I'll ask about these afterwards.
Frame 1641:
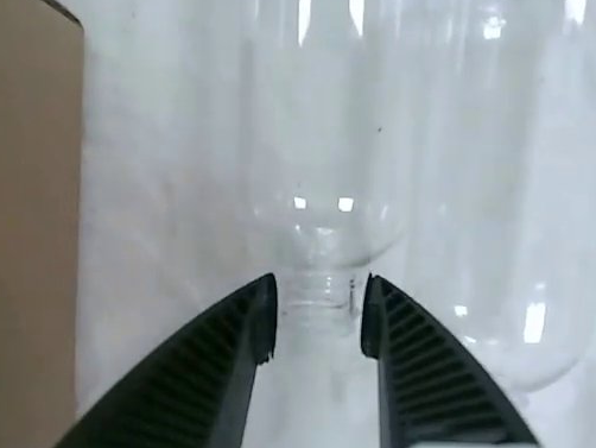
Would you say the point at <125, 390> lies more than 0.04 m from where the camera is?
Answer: yes
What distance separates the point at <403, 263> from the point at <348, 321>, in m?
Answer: It comes to 0.023 m.
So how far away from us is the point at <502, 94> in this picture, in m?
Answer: It's roughly 0.148 m from the lens.
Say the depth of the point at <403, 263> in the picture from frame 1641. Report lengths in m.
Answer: Looks like 0.152 m.
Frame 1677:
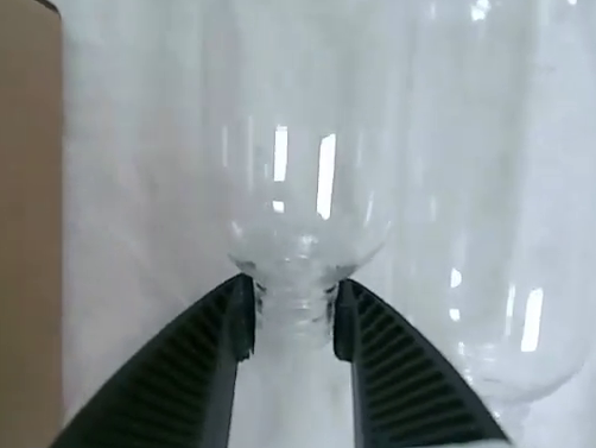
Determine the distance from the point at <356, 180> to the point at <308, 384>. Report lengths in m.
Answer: Looks like 0.058 m.
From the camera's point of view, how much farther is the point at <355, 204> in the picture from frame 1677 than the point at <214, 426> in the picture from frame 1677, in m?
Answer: It's 0.049 m farther away.
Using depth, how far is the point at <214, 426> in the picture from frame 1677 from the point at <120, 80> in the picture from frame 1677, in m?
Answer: approx 0.097 m
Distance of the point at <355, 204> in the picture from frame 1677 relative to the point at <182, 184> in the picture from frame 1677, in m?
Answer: Estimated: 0.048 m.
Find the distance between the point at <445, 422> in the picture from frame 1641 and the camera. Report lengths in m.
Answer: About 0.088 m.
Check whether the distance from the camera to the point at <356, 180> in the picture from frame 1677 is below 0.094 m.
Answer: no
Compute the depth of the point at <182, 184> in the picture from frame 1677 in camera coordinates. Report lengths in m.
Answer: Maybe 0.149 m.
